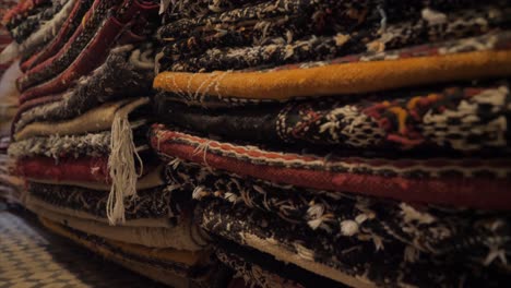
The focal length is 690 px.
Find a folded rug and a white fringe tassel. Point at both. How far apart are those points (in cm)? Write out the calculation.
Folded rug: pixel (125, 232), depth ≈ 135.0 cm
White fringe tassel: pixel (121, 168), depth ≈ 120.9 cm
Offset in the image plane ≈ 13.3 cm
Depth offset = 135.0 − 120.9 = 14.1 cm
Distance = √(offset in the image plane² + depth offset²) = √(13.3² + 14.1²) = 19.4 cm
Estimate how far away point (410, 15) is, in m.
0.84
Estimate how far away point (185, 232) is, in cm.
122.3
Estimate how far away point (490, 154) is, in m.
0.78
